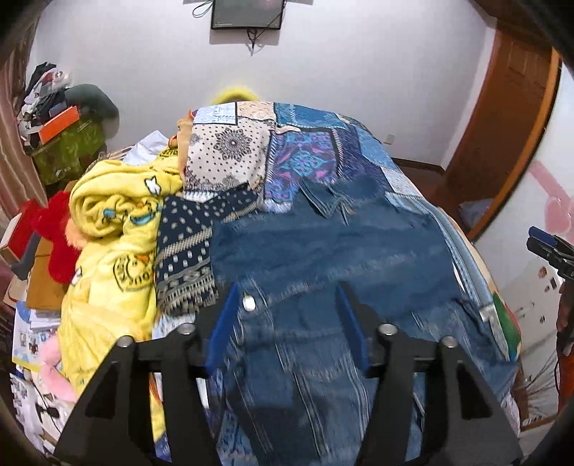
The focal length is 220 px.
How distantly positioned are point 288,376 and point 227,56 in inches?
56.86

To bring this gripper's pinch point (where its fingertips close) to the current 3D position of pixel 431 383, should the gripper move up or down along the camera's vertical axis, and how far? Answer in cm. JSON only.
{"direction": "down", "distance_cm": 2.1}

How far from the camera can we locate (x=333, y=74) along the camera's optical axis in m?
1.153

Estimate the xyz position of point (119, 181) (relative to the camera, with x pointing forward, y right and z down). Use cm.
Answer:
(32.4, -32.0, -9.6)

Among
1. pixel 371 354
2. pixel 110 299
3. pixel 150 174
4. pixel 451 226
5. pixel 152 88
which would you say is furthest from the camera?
pixel 152 88

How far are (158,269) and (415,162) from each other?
2.284 meters

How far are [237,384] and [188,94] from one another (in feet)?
4.758

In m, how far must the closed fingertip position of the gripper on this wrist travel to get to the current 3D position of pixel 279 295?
0.181

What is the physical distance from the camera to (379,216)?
1.274 ft

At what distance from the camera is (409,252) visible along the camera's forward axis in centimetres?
37.5

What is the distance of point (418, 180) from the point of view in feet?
5.740

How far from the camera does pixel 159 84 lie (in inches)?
37.53

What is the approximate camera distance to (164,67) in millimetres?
886

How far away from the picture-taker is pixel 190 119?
52.2cm

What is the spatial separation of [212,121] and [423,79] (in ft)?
5.572

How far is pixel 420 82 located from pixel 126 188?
194.8 centimetres

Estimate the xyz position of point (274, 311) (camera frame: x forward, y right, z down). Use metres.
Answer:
(0.287, -0.018, 0.108)

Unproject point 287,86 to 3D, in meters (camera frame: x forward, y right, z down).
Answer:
(1.188, -0.002, -0.923)

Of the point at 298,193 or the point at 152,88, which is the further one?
the point at 152,88

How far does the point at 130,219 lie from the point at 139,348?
34.3cm

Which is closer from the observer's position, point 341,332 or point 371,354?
point 371,354

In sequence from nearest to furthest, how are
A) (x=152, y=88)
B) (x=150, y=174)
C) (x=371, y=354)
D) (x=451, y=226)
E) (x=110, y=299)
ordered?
1. (x=371, y=354)
2. (x=110, y=299)
3. (x=150, y=174)
4. (x=451, y=226)
5. (x=152, y=88)

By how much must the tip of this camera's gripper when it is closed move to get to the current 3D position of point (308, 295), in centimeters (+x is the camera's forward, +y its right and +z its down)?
(17.4, 3.0, 5.5)

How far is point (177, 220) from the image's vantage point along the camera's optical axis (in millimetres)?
364

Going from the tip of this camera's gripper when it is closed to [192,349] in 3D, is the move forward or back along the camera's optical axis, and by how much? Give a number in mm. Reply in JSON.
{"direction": "back", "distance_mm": 65}

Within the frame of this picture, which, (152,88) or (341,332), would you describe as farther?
(152,88)

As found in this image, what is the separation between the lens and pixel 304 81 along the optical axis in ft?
3.865
